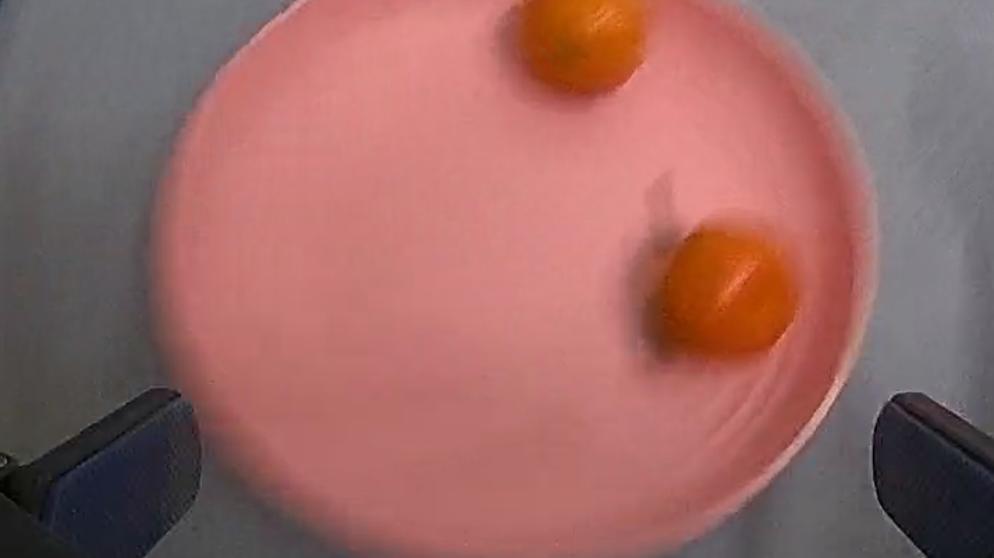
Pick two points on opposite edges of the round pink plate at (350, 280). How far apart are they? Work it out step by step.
Actual span: about 19.7 cm
Opposite edges: (153, 237), (872, 273)
Span in the image = sqrt((872 - 153)^2 + (273 - 237)^2) = 720 px
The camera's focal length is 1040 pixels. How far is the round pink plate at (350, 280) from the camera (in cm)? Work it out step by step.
Depth = focal length * actual span / span in the image = 1040 * 19.7 / 720 = 28.5 cm
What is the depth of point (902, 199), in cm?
31.0
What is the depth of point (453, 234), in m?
0.30
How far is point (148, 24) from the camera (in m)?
0.33
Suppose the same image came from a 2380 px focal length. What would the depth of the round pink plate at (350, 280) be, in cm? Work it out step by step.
Depth = focal length * actual span / span in the image = 2380 * 19.7 / 720 = 65.1 cm
